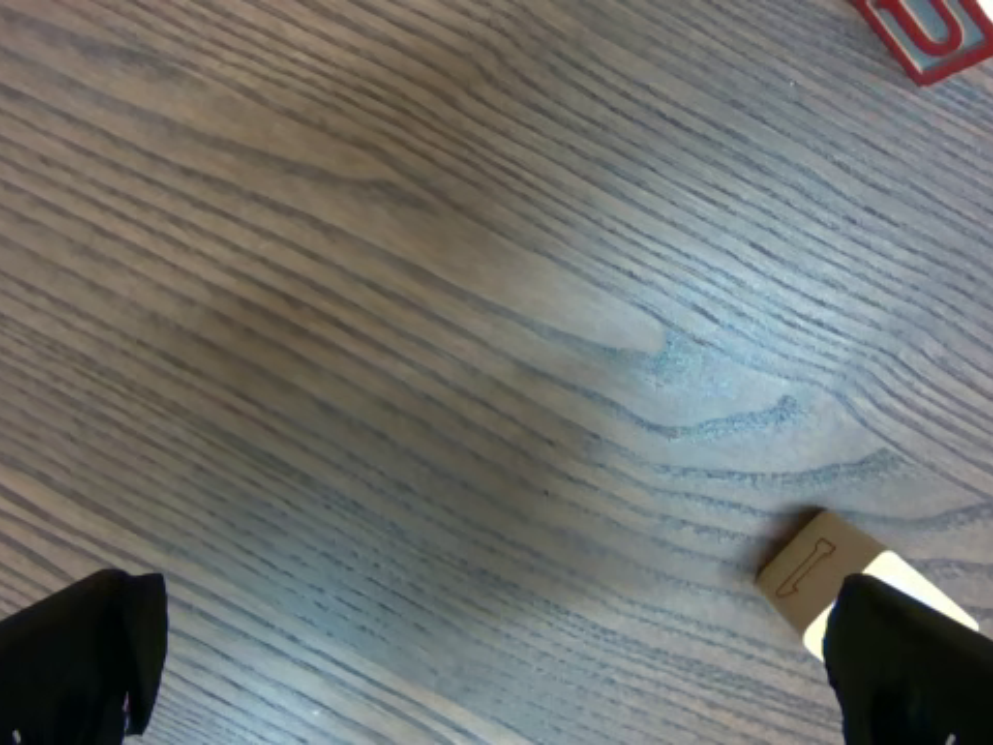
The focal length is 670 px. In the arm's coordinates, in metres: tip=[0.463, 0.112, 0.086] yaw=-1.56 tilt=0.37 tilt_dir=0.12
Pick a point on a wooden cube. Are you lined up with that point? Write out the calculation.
Wooden cube: at (832, 551)
Spot straight below the gripper: (479, 465)
Gap right in the picture ≈ 0.090 m
Gap up in the picture ≈ -0.016 m
Picture right, in the arm's axes = (cos(yaw), sin(yaw)) = (cos(-1.56), sin(-1.56)) = (0.011, -1.000)
Picture up, in the arm's axes = (-sin(yaw), cos(yaw)) = (1.000, 0.011)
Move = gap right × picture right + gap up × picture up = 0.090 × (0.011, -1.000) + (-0.016) × (1.000, 0.011) = (-0.015, -0.090) m
New position = tip + move = (0.463, 0.112) + (-0.015, -0.090) = (0.448, 0.022) m
Length of the move = √((-0.015)² + (-0.090)²) = 0.091 m
Lined up (within 0.02 m)? 0.091 ≥ 0.02, so no
